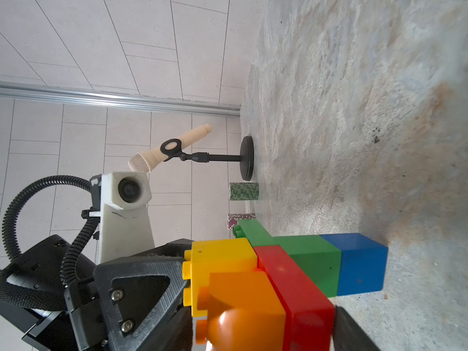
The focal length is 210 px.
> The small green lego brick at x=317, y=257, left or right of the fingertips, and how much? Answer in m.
0.038 metres right to line up with the small green lego brick at x=317, y=257.
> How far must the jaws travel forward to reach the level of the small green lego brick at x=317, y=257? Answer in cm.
The small green lego brick at x=317, y=257 is 4.8 centimetres ahead.
